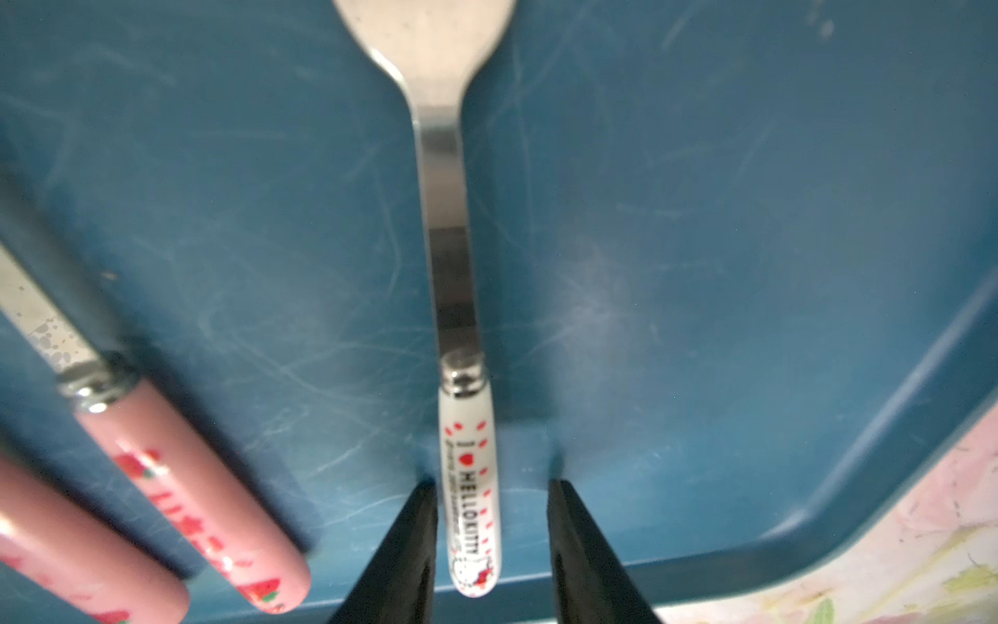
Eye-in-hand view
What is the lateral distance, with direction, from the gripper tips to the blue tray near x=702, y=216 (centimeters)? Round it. Right by 3 cm.
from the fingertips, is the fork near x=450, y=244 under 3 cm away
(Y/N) N.
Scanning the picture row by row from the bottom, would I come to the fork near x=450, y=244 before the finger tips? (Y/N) N.
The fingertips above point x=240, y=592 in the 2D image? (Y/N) Y.
